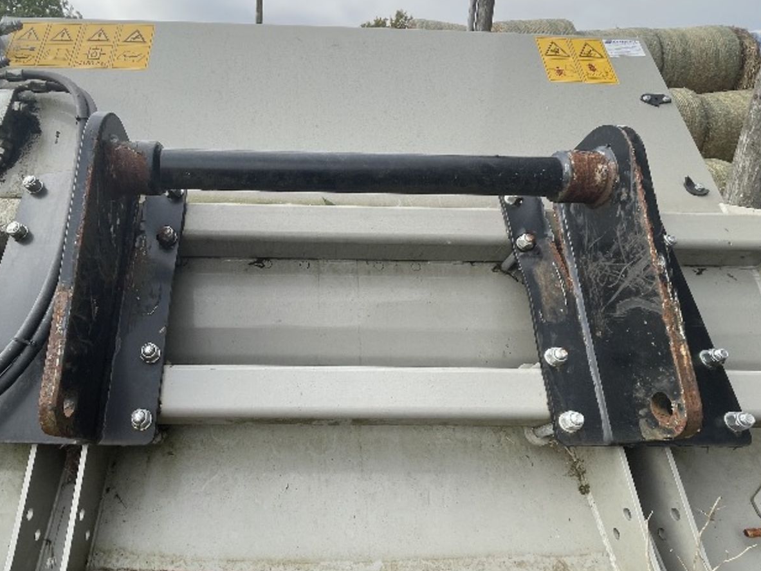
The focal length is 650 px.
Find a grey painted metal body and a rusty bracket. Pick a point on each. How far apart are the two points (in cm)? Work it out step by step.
Grey painted metal body: pixel (361, 380), depth ≈ 100.6 cm
Rusty bracket: pixel (619, 315), depth ≈ 104.1 cm
Gap in the image plane ≈ 42.4 cm
Depth gap = 104.1 - 100.6 = 3.5 cm
Total distance = sqrt(gap in the image plane^2 + depth gap^2) = sqrt(42.4^2 + 3.5^2) = 42.5 cm
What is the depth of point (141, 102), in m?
1.47
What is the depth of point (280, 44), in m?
1.56
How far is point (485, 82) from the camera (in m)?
1.53
